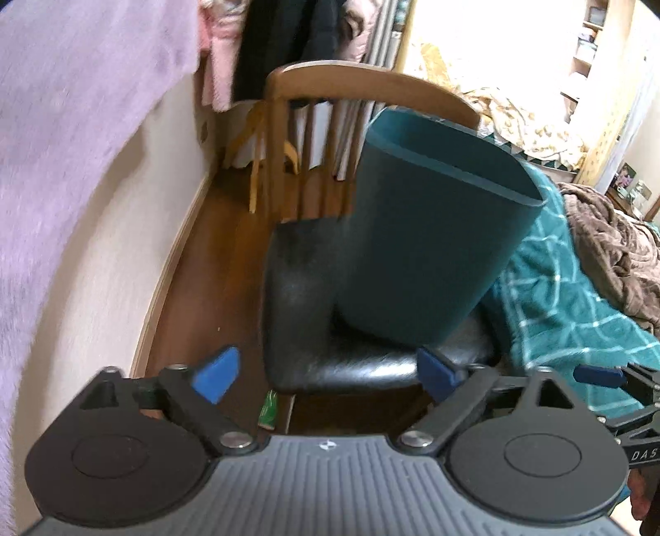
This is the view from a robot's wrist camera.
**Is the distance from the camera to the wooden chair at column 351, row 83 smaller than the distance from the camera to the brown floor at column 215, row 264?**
yes

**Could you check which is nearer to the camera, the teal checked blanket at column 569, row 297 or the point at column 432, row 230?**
the point at column 432, row 230

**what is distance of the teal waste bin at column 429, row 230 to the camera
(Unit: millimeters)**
310 mm

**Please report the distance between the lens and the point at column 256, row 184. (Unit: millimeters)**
1373 mm

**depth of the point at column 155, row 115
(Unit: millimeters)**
699 mm

